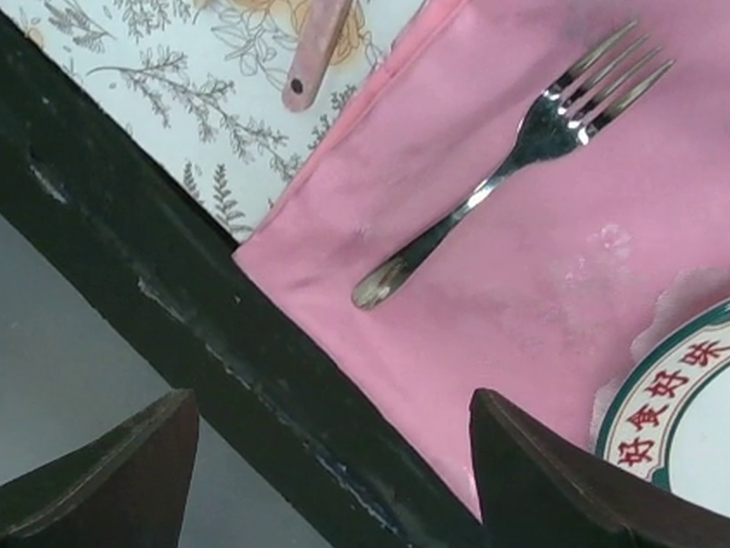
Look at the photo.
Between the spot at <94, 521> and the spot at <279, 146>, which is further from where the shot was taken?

spot at <279, 146>

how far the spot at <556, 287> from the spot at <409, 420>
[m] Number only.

0.101

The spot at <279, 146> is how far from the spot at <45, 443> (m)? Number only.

0.381

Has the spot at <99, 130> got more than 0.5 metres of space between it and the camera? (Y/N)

N

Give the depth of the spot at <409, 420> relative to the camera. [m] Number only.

0.321

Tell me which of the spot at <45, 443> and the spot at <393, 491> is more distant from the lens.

spot at <45, 443>

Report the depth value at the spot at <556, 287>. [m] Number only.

0.263

